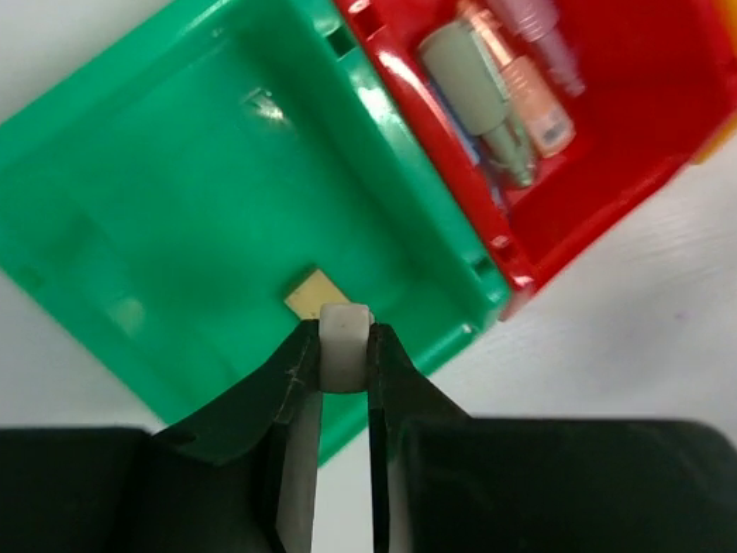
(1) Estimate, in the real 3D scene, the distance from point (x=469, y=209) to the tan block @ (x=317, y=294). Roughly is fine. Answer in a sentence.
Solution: The direct distance between point (x=469, y=209) and the tan block @ (x=317, y=294) works out to 89 millimeters.
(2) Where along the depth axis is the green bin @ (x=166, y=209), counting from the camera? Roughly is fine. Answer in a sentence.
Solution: The green bin @ (x=166, y=209) appears at a camera distance of 230 millimeters.
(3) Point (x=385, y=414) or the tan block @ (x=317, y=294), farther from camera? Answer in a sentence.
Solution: Of the pair point (x=385, y=414) and the tan block @ (x=317, y=294), the one farther out is the tan block @ (x=317, y=294).
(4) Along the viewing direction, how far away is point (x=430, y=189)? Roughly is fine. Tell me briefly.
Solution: Point (x=430, y=189) appears at a camera distance of 180 millimeters.
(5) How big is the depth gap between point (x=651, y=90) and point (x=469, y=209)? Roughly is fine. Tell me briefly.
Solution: Depth-wise, point (x=651, y=90) exceeds point (x=469, y=209) by 48 millimeters.
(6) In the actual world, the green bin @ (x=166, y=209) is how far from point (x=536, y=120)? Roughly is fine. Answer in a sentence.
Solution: The segment joining the green bin @ (x=166, y=209) and point (x=536, y=120) has a length of 168 millimeters.
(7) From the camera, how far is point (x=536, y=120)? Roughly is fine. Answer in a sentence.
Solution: From the viewpoint of this photo, point (x=536, y=120) is 251 millimeters away.
